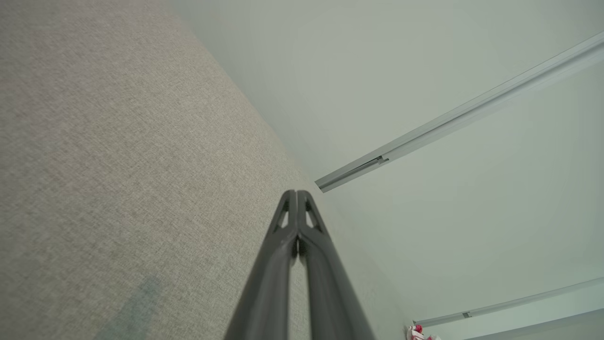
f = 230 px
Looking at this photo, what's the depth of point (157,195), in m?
0.172 m.
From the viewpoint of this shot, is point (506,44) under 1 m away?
Yes.
